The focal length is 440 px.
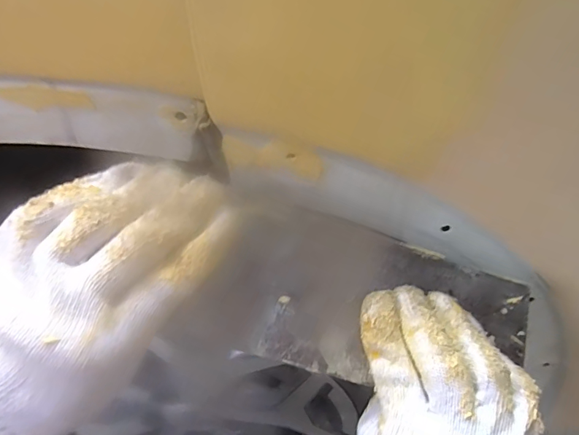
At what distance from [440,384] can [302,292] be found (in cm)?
8.8

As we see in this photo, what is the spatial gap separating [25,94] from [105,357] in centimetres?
19.1

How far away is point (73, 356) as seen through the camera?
20.1 cm

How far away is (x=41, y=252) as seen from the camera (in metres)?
0.211

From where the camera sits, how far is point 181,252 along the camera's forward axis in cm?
22.8

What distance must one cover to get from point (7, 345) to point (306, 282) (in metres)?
0.146

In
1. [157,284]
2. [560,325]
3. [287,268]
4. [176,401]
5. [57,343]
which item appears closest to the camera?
[57,343]

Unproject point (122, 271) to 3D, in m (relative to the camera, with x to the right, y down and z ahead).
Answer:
(-0.079, 0.026, 0.214)

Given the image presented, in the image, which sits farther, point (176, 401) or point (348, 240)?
point (176, 401)

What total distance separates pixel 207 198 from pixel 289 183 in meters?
0.069

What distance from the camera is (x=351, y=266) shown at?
0.261 m

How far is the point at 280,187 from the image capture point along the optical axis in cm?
29.3

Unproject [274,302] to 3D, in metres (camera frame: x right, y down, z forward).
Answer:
(-0.008, 0.048, 0.249)

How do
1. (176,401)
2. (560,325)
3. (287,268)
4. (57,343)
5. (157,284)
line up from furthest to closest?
(176,401), (560,325), (287,268), (157,284), (57,343)

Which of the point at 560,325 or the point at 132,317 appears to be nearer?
the point at 132,317

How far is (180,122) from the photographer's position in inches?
11.87

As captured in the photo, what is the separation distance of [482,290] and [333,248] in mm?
103

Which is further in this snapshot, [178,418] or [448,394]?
[178,418]

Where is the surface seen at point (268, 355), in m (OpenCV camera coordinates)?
(-0.011, 0.076, 0.241)

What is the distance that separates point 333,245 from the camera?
0.858 ft

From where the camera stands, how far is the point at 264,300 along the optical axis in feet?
0.816

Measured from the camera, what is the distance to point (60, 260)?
212 millimetres
